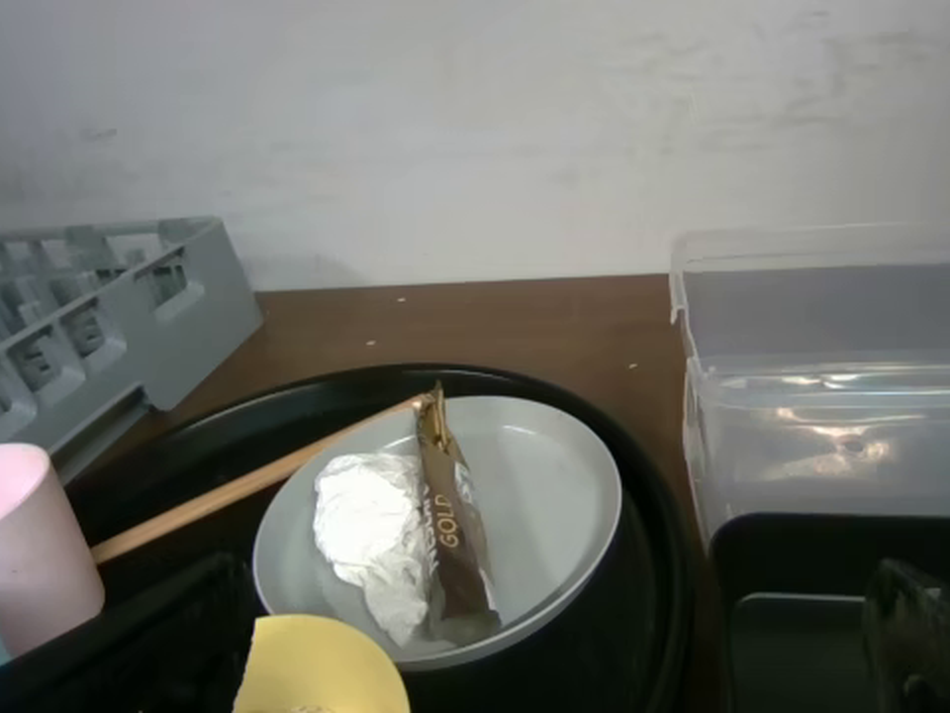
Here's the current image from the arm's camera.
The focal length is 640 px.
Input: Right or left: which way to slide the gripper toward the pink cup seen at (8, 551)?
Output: left
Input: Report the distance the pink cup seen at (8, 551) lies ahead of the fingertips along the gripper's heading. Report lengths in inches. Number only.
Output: 4.9
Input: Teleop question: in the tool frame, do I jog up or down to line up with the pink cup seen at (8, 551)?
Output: down
